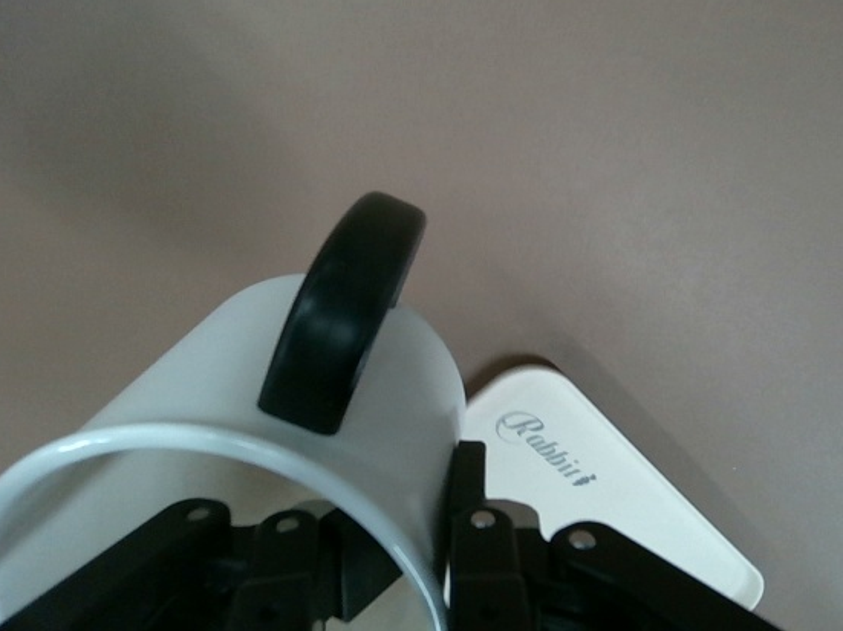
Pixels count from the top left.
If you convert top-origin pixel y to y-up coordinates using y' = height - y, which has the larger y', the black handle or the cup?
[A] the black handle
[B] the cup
[A] the black handle

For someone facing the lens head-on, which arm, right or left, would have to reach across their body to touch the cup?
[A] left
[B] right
[A] left

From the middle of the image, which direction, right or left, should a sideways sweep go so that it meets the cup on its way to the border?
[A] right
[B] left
[B] left

